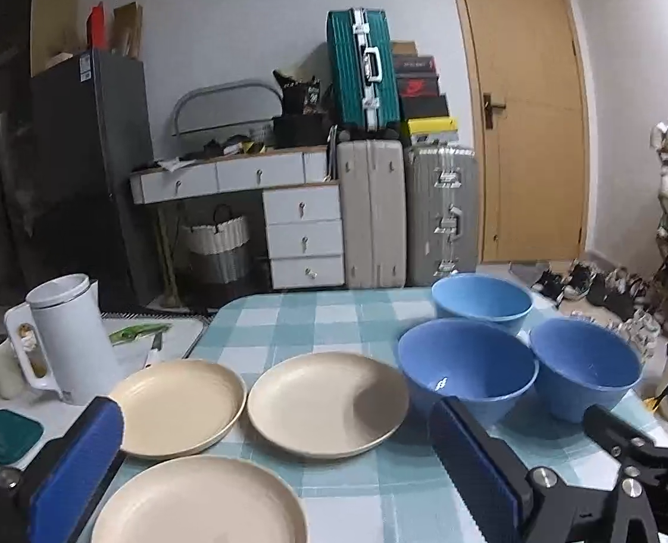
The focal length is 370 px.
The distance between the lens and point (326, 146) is 1.6 meters.
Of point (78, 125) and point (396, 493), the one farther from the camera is point (78, 125).
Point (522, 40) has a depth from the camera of 1.8 meters.
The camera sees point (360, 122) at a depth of 1.6 meters.
